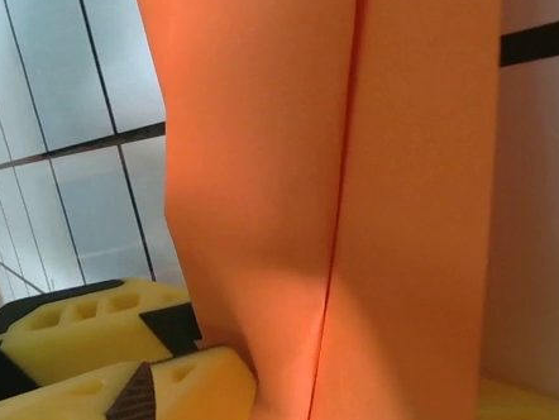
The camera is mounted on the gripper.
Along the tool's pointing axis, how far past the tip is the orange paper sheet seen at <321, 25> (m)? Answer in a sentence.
Ignoring sideways offset, the orange paper sheet seen at <321, 25> is ahead of the fingertips along the gripper's pointing direction by 0.010 m.
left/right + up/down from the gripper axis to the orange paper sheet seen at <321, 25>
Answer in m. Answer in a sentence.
The gripper should go 0.007 m to the right and 0.063 m up.
